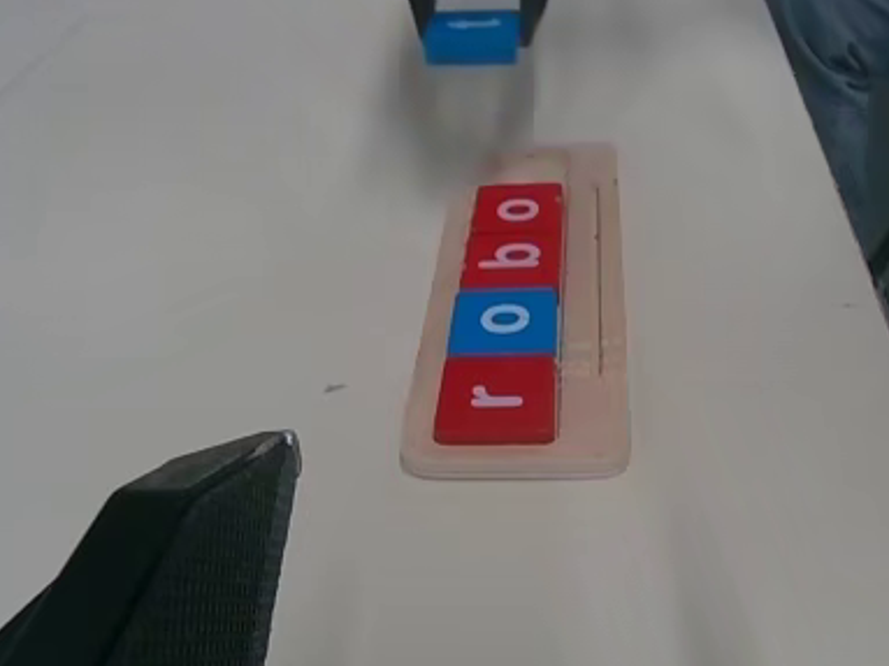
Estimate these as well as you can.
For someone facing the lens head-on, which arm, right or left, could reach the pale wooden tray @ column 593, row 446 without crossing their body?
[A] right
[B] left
[B] left

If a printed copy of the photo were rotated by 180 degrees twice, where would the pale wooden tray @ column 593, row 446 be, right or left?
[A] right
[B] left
[A] right

